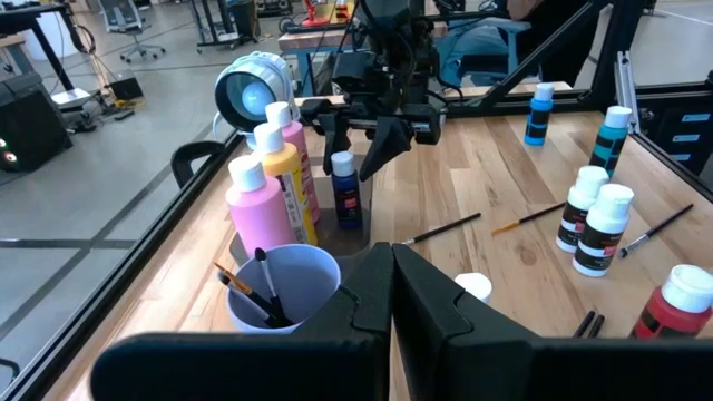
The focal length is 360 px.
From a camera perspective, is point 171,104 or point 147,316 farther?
point 171,104

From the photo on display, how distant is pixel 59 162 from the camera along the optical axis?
2908 mm

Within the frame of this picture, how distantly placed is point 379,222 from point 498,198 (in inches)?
6.86

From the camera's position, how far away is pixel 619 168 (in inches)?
21.44

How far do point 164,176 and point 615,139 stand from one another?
2.646 meters

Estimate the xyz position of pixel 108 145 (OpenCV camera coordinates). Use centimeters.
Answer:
(-216.4, -50.3, 309.1)

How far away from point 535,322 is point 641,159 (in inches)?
15.38

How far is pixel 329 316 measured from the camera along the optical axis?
6.4 centimetres

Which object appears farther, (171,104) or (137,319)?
(171,104)

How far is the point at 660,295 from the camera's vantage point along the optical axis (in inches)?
10.43

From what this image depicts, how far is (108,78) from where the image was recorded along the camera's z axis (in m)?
3.971

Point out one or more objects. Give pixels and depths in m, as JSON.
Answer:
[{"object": "purple cup", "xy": [283, 283], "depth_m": 0.282}, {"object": "small blue bottle", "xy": [347, 192], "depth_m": 0.455}]

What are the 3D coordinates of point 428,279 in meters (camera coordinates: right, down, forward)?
(0.015, 0.017, 0.079)

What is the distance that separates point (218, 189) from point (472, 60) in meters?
1.838

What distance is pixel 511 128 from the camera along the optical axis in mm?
690

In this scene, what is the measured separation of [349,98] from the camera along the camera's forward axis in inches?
18.04

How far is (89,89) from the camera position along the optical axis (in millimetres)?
3878

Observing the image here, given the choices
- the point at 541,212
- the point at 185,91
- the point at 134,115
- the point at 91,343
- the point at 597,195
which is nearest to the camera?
the point at 597,195
